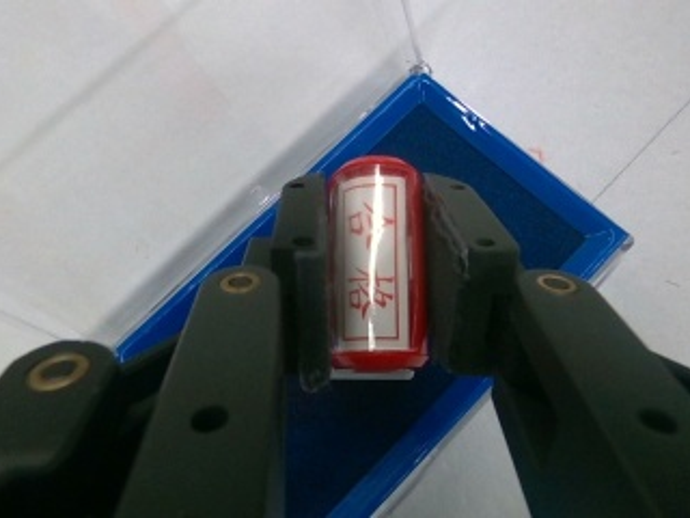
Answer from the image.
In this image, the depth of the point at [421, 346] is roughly 101mm.
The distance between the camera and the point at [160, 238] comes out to 162mm.
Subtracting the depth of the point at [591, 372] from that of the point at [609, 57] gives 107mm.
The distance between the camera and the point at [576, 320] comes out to 70mm.
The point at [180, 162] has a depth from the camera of 169mm.
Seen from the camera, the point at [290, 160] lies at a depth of 166mm.
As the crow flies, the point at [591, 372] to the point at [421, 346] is 43mm.
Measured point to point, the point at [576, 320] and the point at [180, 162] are 144mm apart.
